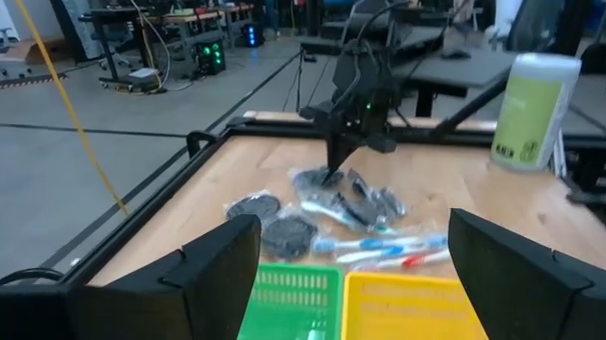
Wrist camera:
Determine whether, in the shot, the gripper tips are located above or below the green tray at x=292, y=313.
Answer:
Above.
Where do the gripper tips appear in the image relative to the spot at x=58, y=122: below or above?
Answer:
Below.
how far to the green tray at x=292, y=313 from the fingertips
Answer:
12.1in.
